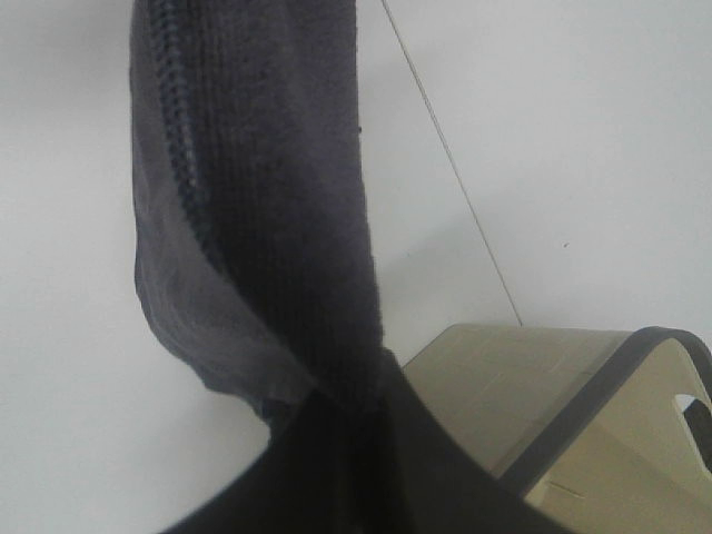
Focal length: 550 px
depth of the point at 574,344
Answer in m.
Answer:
0.358 m
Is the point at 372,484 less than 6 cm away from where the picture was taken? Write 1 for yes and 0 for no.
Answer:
0
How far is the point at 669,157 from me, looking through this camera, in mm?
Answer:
699 mm
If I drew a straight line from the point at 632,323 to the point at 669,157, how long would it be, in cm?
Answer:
21.4 cm
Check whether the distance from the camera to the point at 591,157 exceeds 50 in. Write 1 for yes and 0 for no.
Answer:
0
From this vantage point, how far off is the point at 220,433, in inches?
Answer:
17.0 in
